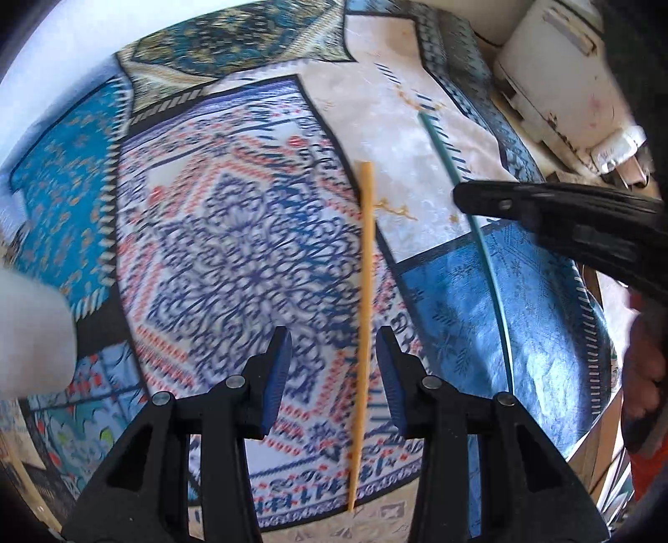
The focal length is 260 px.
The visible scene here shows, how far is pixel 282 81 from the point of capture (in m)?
0.181

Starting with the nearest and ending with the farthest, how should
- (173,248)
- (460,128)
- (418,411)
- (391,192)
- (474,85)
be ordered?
(418,411) → (173,248) → (391,192) → (460,128) → (474,85)

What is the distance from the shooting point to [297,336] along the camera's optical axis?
0.136 m

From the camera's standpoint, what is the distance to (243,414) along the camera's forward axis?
6.6cm

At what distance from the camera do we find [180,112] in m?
0.161

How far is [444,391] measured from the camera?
0.071m

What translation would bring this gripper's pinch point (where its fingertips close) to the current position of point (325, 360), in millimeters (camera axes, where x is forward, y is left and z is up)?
(4, 5, -16)

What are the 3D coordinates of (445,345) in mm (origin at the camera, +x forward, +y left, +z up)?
(147, -70, -48)

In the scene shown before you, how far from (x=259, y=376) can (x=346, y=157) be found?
0.146 m

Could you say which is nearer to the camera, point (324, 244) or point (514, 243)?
point (324, 244)

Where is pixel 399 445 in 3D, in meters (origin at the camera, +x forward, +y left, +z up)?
(0.126, -0.040, -0.108)

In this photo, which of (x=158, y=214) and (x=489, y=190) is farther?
(x=158, y=214)

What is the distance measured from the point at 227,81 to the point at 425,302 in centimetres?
24.7

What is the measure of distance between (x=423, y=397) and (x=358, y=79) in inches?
10.00

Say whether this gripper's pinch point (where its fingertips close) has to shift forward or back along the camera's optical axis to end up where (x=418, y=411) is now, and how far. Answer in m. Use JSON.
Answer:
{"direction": "back", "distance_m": 0.063}

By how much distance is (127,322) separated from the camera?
0.119 metres

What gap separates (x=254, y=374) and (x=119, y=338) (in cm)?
11.3

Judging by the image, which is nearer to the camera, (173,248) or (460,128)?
(173,248)

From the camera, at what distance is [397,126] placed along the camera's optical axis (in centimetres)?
18.3

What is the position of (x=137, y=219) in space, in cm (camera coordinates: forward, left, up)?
(13.6, 13.6, 3.4)

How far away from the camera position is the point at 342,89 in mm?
187

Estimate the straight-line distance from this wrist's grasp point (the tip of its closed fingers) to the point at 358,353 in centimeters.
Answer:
2.0

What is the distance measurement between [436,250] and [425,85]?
19.8 centimetres

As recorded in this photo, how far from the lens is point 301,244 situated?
0.488ft

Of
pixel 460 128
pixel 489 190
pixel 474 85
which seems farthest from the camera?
pixel 474 85

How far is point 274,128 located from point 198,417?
0.608 feet

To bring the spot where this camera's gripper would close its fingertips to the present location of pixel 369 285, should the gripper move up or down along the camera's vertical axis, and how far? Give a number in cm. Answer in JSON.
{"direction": "up", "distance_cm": 2.5}
